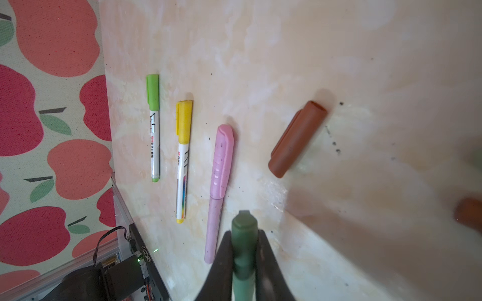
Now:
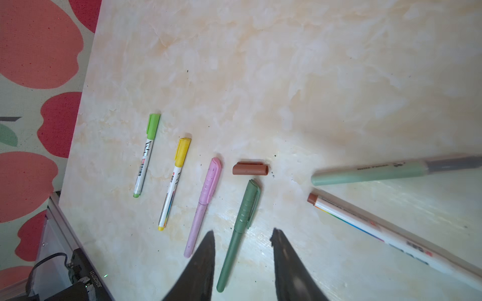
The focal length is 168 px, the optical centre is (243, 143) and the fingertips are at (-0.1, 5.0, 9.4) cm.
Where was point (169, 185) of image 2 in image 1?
[178, 168]
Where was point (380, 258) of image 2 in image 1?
out of view
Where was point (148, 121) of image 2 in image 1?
[146, 85]
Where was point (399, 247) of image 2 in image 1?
out of view
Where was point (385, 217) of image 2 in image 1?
out of view
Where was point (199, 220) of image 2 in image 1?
[214, 219]
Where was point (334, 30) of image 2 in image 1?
out of view
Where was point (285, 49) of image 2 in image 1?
out of view
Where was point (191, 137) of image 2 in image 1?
[193, 98]
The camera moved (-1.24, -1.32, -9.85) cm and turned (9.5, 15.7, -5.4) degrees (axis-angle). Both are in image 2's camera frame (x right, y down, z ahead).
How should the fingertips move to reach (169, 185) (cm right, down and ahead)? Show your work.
In image 1: (178, 168)
Lens distortion: small
With the camera's turn undone = (178, 168) rotated by (-9.5, -15.7, 5.4) degrees = (109, 194)
Parallax in x = 109 − 169 = -60 px
Pixels from centre = 109 − 243 = -134 px
Depth = (focal length × move right − pixels from centre × move ahead) ÷ parallax = (168 × (-1.24) − (-134) × (-9.85)) ÷ (-60) = (-208.32 − 1319.9) ÷ (-60) = -1528.22 ÷ (-60) = 25.5 cm
Right of the camera ≈ -11.3 cm
Down from the camera ≈ 6.0 cm
Offset = (right, down, depth) − fingertips = (-11.3, 6.0, 25.5) − (-0.1, 5.0, 9.4) = (-11.2, 1.0, 16.1) cm
Is that point where the fingertips would close? no
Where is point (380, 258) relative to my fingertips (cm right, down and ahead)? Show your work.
In image 1: out of view, so can't triangulate
Depth by eye ≈ 14.3 cm
Right of the camera ≈ 11.7 cm
Down from the camera ≈ 9.2 cm
Offset = (right, down, depth) − fingertips = (11.7, 9.2, 14.3) − (-0.1, 5.0, 9.4) = (11.8, 4.2, 4.9) cm
Is that point where the fingertips would close? no
